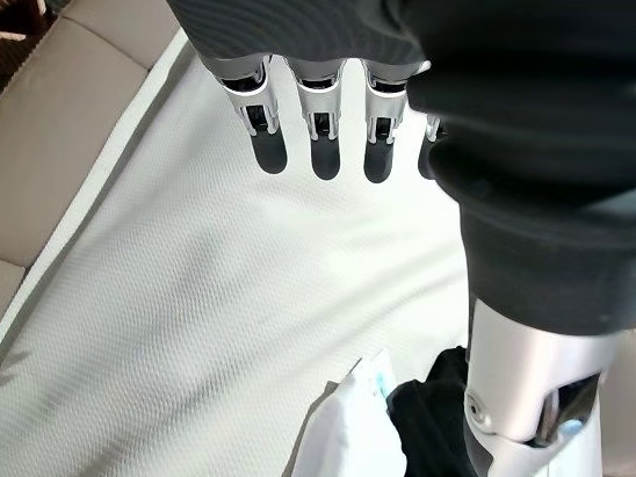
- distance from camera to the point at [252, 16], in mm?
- Its depth is about 74 mm.
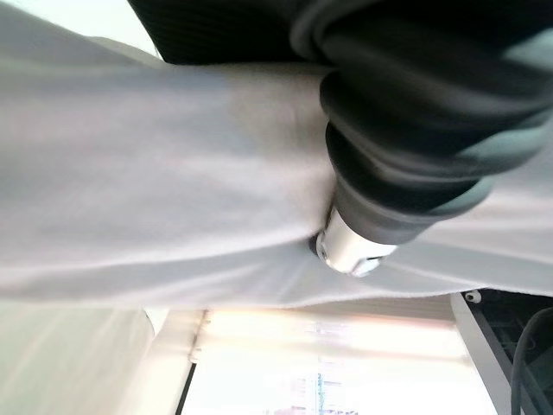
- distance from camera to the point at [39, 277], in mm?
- Its depth is about 129 mm.
